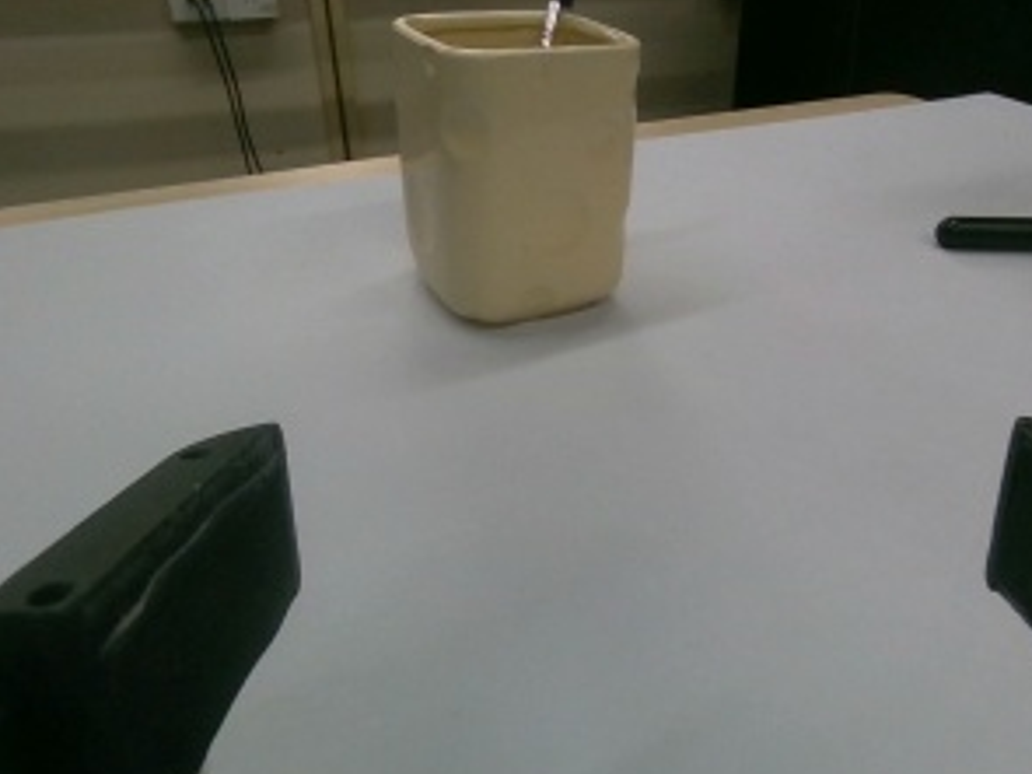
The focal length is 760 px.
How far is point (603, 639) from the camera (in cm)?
19.8
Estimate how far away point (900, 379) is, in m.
0.30
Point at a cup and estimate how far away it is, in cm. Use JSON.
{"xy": [519, 113], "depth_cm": 26.9}
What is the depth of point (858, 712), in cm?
18.2
